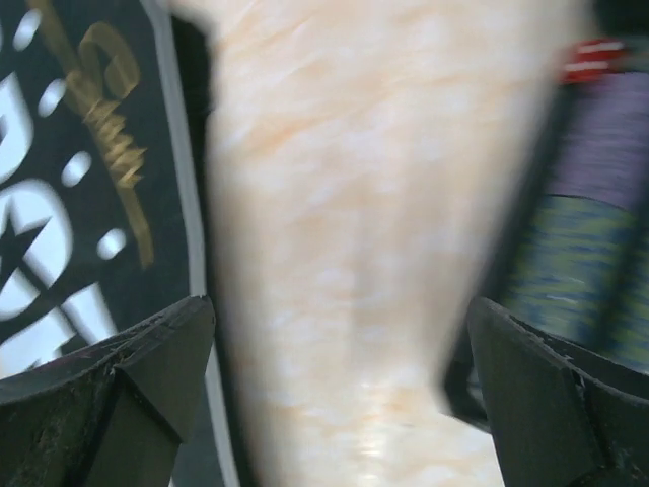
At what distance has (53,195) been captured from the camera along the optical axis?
13.82 inches

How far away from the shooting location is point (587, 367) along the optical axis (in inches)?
3.32

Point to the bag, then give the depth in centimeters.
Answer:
(41, 183), 35.6 centimeters

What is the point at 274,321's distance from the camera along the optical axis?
311 millimetres

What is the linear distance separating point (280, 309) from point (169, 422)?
0.648 feet

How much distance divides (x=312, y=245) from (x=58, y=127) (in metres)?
0.229

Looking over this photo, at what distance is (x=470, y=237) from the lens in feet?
0.930

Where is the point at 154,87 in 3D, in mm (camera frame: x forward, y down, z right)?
(339, -118, -128)

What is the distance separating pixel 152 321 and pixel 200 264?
200 millimetres

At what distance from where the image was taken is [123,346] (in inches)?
3.95

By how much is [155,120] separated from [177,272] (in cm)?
11.5

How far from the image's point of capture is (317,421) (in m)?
0.292

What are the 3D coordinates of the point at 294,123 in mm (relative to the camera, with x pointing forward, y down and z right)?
(331, -90, -22)

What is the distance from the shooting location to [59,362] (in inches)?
3.66

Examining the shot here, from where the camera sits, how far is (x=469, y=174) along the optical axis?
0.952ft

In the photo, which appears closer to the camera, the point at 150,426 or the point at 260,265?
the point at 150,426

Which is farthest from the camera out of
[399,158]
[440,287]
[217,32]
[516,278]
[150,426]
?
[217,32]

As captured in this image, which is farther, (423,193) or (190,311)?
(423,193)
